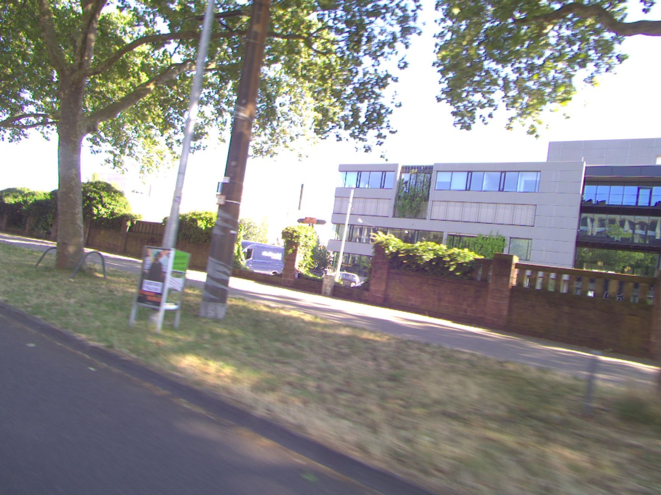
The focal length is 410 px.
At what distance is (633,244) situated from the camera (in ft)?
132

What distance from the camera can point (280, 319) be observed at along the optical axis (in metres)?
9.49

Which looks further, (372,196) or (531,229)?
(372,196)

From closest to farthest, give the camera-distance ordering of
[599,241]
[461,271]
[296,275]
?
[461,271] < [296,275] < [599,241]

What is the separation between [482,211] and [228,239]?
146 ft

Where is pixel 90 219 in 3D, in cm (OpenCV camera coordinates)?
(-1668, -186, 2961)

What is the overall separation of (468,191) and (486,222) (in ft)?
14.6

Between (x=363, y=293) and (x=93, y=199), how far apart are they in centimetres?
2284

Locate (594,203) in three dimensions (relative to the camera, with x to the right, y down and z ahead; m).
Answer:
(28.52, -4.53, 42.46)

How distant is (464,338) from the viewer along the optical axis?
10.5 meters

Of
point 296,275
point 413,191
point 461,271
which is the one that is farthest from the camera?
point 413,191

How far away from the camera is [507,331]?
13309 mm

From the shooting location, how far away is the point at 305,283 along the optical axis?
18361 millimetres

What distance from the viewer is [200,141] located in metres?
21.2

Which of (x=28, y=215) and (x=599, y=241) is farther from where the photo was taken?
(x=599, y=241)

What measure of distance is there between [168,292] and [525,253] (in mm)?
45528

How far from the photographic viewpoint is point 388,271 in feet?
53.1

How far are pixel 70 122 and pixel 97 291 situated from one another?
5632mm

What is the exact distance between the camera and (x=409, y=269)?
15.7m

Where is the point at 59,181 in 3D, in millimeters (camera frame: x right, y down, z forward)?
(-7678, -1797, 12166)

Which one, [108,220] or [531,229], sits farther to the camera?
[531,229]

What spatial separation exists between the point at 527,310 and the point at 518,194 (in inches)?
1447

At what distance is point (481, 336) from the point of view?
11384mm
